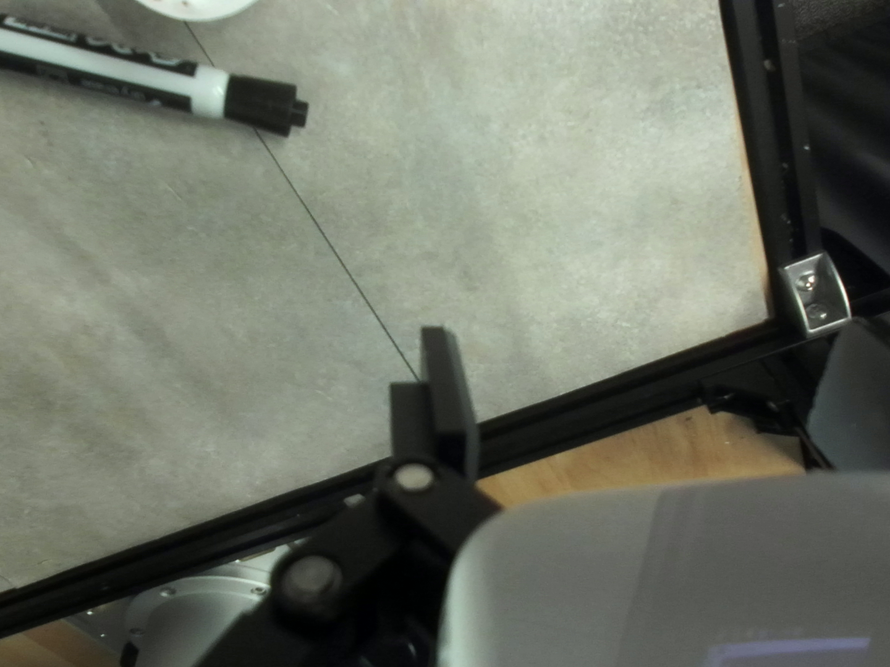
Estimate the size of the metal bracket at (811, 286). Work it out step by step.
Real span: about 3.3 cm
Opposite edges: (802, 259), (828, 332)
Span in pixels = sqrt((828 - 802)^2 + (332 - 259)^2) = 77 px
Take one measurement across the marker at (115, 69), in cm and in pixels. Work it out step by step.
Real span: about 1.5 cm
Opposite edges: (109, 94), (121, 46)
Span in pixels = sqrt((121 - 109)^2 + (94 - 46)^2) = 49 px
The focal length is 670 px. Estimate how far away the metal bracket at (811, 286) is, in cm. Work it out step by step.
Depth = focal length * real span / span in pixels = 670 * 3.3 / 77 = 28.7 cm
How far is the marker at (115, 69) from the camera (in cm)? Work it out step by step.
Depth = focal length * real span / span in pixels = 670 * 1.5 / 49 = 20.5 cm
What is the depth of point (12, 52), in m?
0.20
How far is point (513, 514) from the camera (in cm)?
8.1
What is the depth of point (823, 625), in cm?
6.5
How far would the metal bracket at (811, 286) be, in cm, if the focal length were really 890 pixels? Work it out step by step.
Depth = focal length * real span / span in pixels = 890 * 3.3 / 77 = 38.1 cm
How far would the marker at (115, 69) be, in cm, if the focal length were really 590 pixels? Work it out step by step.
Depth = focal length * real span / span in pixels = 590 * 1.5 / 49 = 18.1 cm
